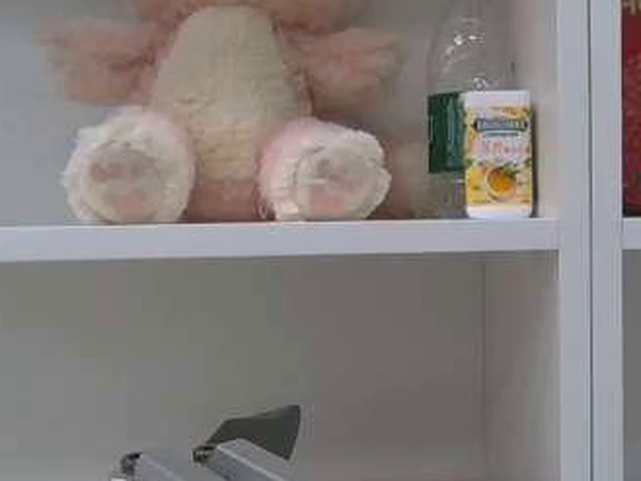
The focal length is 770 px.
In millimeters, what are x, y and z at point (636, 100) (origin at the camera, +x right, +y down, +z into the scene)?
(248, -111, 575)

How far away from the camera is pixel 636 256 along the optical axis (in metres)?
0.65

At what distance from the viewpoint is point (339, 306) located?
664 millimetres

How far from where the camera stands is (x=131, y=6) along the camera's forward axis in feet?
1.96

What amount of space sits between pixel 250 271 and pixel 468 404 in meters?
0.22

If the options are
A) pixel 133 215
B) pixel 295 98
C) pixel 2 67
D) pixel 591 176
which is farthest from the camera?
pixel 2 67

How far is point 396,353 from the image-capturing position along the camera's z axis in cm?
66.4

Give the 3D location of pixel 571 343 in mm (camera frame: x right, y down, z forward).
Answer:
(143, 59, 421)

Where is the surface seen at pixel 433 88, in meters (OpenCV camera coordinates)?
(0.079, -0.105, 0.525)

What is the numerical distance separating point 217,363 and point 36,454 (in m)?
0.17

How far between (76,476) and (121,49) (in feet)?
1.17

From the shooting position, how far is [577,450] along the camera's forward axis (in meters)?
0.42

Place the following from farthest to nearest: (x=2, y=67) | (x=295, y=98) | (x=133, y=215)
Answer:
1. (x=2, y=67)
2. (x=295, y=98)
3. (x=133, y=215)

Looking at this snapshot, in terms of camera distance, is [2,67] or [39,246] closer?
[39,246]

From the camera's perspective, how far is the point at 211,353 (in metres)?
0.67

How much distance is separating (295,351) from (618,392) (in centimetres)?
31.1

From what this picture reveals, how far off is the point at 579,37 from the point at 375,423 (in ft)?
1.26

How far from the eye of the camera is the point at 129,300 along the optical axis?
66.9 cm

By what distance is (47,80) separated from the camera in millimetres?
666

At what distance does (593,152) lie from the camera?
1.372 ft

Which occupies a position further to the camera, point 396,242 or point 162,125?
point 162,125

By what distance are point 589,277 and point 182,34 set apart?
1.078 ft

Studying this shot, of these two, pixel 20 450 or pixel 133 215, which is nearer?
pixel 133 215
